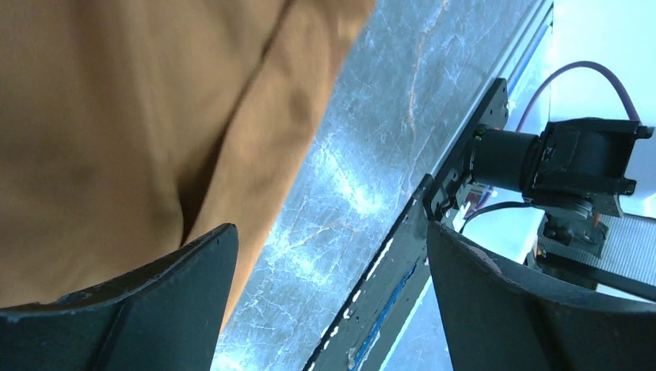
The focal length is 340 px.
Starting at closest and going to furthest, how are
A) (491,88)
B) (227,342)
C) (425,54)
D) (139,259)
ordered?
1. (139,259)
2. (227,342)
3. (425,54)
4. (491,88)

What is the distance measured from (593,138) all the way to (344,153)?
22.4 centimetres

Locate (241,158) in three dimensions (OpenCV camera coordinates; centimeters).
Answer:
(-4.4, -1.4, 17.7)

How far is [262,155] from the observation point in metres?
0.186

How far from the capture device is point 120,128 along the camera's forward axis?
134 mm

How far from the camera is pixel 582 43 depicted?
1.702 ft

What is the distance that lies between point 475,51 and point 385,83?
161 mm

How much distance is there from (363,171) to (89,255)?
174 millimetres

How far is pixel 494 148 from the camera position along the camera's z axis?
1.147 feet

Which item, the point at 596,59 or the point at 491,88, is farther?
the point at 596,59

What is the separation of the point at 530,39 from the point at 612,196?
29.3 cm

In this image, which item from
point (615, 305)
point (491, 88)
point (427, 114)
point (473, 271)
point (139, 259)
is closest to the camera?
point (615, 305)

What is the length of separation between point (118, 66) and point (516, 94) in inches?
19.50

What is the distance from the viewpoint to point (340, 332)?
28.6 centimetres

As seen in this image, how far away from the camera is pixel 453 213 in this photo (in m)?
0.382

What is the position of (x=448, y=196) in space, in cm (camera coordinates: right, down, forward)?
(12.8, 1.2, 36.1)

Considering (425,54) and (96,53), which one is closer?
(96,53)

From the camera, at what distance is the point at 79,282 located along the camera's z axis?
13.6 cm

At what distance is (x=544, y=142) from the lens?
32.4 cm

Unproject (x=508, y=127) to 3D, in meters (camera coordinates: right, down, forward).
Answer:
(0.255, -0.082, 0.477)

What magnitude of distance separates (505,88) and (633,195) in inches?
7.66

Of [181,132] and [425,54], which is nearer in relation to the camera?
[181,132]

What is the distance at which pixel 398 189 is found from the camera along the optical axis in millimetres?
300
